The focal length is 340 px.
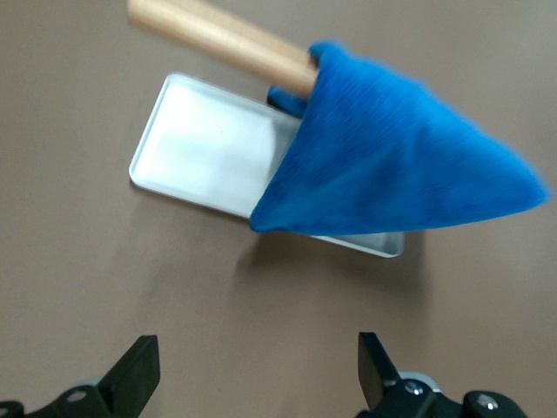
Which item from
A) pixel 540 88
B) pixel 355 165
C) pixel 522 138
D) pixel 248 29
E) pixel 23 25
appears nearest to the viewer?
pixel 248 29

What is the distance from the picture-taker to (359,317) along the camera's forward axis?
281 mm

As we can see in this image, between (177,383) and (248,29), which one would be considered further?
(177,383)

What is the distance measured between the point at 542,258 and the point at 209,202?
365mm

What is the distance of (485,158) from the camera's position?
0.195 metres

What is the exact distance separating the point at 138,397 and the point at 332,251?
19.6cm

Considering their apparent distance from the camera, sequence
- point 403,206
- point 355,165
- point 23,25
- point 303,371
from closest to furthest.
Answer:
point 355,165 → point 403,206 → point 303,371 → point 23,25

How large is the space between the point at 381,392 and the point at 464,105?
40.3 centimetres

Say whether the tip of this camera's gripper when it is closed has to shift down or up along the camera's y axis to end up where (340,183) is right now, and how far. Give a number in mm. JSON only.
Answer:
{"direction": "up", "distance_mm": 79}

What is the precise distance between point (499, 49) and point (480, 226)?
0.291 metres

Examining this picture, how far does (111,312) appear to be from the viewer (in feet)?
0.745

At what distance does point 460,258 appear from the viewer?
1.094 ft

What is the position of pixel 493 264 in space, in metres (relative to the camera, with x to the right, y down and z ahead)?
(0.218, 0.053, 0.344)

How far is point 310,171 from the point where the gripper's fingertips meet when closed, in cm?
9.2

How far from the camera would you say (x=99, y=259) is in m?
0.235

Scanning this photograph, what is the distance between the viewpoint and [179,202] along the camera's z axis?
266 mm

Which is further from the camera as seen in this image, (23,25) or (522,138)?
(522,138)

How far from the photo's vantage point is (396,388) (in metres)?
0.106

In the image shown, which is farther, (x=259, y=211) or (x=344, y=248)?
(x=344, y=248)

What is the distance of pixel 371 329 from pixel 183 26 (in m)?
0.253

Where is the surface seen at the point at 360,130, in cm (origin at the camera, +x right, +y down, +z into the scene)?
(4.1, -4.3, 17.4)

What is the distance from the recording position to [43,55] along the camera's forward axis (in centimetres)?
27.1

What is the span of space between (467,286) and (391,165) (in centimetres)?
20.7

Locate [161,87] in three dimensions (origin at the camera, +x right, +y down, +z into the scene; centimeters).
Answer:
(-10.4, -10.9, 29.2)

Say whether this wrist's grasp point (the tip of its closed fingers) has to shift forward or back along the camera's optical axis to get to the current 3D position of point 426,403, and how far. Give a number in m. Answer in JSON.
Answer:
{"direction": "back", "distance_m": 0.067}

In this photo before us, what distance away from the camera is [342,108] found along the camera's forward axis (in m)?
0.169

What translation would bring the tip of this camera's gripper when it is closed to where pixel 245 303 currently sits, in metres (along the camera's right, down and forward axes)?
(-0.017, 0.007, 0.092)
